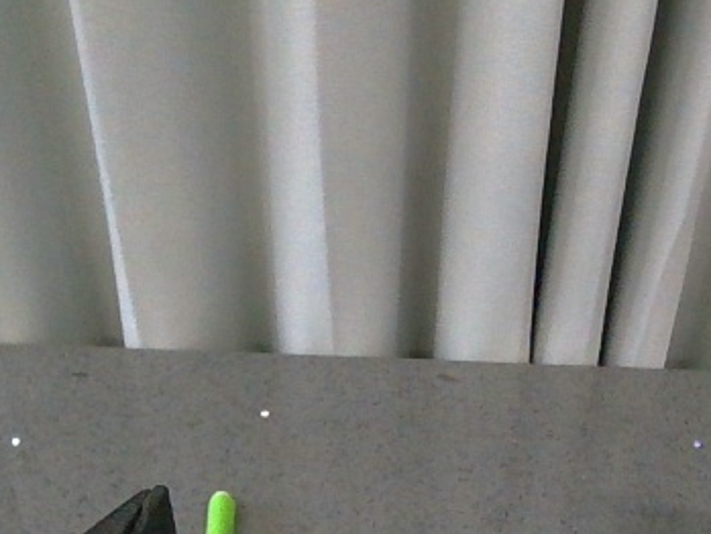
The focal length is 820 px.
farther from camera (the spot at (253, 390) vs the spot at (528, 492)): the spot at (253, 390)
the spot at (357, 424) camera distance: 58 centimeters
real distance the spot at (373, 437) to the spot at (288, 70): 26 centimeters
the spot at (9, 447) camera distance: 56 centimeters
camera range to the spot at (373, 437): 56 centimeters
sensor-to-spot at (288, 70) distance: 57 centimeters
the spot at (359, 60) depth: 56 centimeters
